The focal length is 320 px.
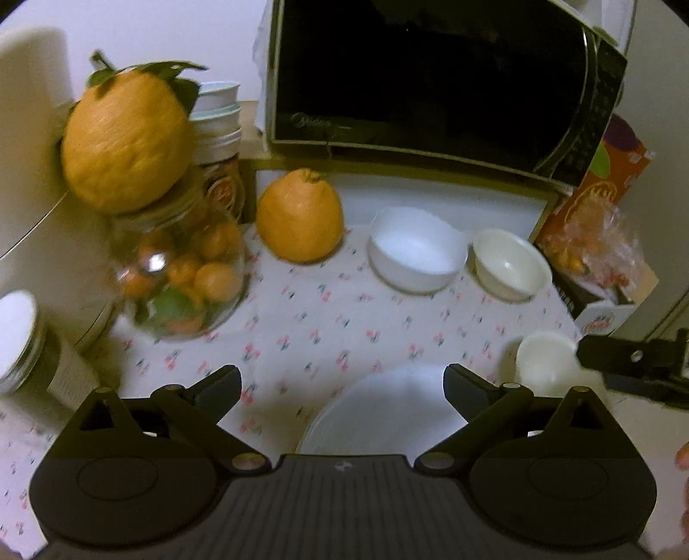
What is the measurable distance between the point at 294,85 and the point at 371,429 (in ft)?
0.98

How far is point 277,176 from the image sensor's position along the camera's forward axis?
369mm

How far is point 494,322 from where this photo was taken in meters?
0.33

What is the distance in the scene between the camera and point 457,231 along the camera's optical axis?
0.35 meters

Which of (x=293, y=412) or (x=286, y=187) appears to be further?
(x=286, y=187)

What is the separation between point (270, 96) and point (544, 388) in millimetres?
401

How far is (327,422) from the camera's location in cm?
19.8

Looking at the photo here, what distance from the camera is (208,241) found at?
0.27 m

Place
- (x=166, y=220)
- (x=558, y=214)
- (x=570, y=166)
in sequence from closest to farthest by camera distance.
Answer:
1. (x=166, y=220)
2. (x=570, y=166)
3. (x=558, y=214)

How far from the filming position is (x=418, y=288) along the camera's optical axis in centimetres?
32.5

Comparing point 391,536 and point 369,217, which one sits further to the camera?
point 369,217

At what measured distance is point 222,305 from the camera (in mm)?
274

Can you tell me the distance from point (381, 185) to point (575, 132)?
0.901 feet

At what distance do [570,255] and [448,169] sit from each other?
375 millimetres

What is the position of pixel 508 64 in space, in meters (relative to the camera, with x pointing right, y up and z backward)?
(0.172, 0.237, -0.235)

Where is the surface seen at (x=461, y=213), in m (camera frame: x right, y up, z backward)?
(0.177, 0.120, -0.447)

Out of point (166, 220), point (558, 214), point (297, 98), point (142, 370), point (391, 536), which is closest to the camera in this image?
point (391, 536)

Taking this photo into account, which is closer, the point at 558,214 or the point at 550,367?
the point at 550,367

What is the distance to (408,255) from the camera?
38.1cm

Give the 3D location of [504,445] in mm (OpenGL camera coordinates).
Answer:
(37, -34, -60)

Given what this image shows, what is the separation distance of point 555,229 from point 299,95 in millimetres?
611

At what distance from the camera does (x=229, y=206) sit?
325 millimetres

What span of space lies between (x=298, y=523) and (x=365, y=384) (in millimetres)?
182
